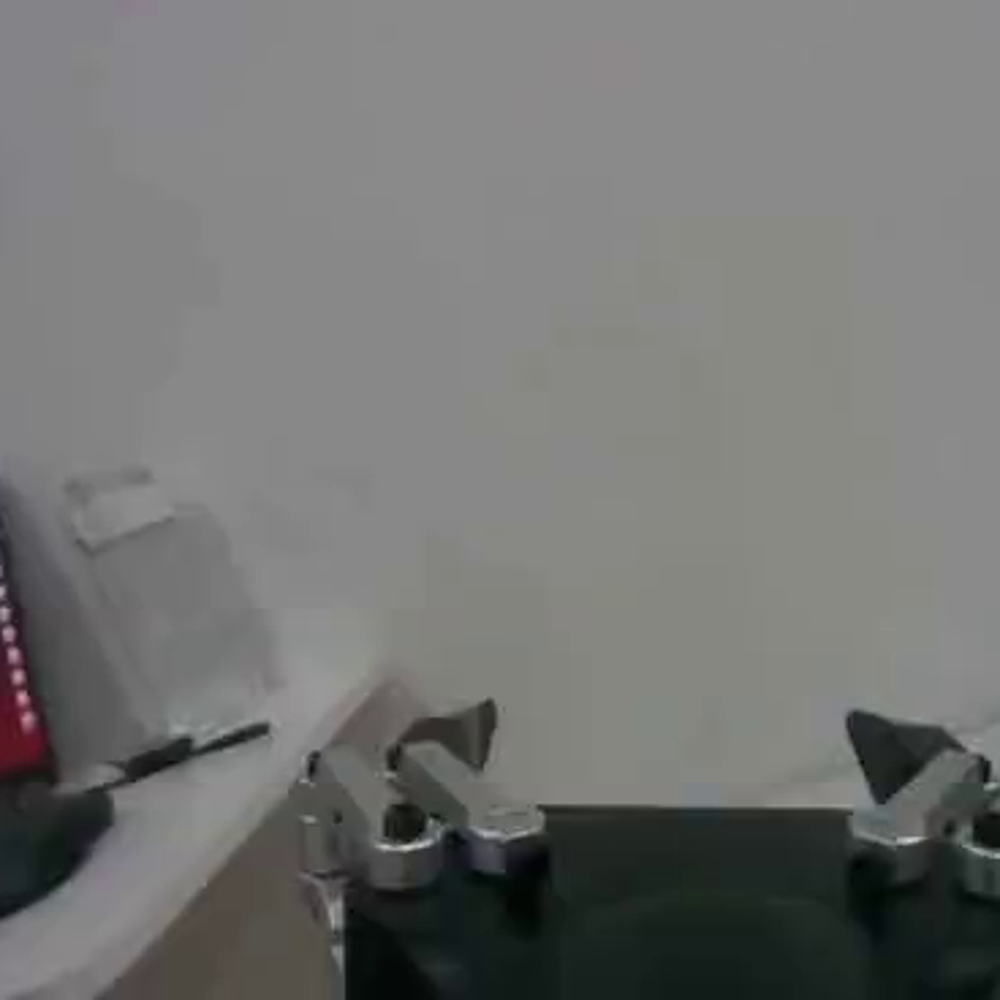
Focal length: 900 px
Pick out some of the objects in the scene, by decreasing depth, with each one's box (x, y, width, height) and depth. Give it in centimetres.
1. clear plastic container: [68, 470, 209, 264]; 68.8 cm
2. black pen: [103, 720, 169, 68]; 60.9 cm

